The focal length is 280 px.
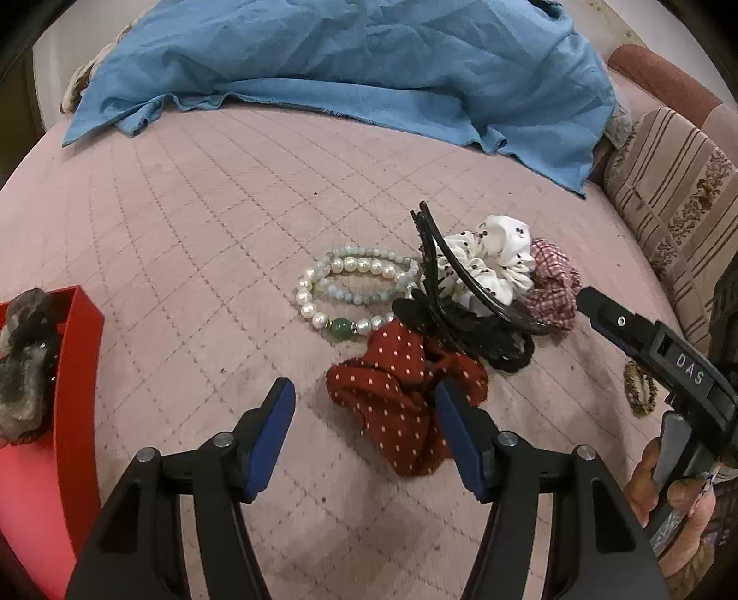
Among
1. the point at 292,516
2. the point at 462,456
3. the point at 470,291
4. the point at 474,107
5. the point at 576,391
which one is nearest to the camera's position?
the point at 462,456

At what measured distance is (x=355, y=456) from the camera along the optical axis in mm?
127

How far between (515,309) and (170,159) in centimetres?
34.4

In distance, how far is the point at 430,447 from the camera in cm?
11.6

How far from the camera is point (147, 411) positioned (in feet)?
0.362

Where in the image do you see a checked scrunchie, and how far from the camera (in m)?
(554,282), 0.162 m

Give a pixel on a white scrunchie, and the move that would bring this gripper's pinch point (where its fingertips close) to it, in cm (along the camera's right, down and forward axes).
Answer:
[494,259], offset (8.6, -6.8, 4.3)

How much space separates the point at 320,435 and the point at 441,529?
0.272 ft

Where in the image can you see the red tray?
[69, 416]

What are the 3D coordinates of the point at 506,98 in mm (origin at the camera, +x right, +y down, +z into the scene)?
(226, -340, 321)

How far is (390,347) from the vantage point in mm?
134

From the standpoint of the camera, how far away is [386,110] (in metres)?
0.326

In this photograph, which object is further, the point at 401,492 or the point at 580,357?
the point at 580,357

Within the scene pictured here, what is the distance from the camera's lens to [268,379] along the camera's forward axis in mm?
138

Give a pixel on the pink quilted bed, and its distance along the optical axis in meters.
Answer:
[208,240], 0.172 meters

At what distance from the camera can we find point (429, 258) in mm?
141

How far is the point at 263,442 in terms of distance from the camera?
0.078 m

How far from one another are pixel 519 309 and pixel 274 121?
0.334m

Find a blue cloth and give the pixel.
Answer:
(346, 65)

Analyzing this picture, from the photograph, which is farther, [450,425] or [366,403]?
[366,403]

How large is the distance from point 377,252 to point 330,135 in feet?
0.599

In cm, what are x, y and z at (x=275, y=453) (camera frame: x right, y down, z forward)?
(-3.1, 5.0, 8.5)

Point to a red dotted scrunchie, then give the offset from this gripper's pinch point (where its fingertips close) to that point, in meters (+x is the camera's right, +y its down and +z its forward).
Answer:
[397,393], offset (0.014, 0.002, -0.011)
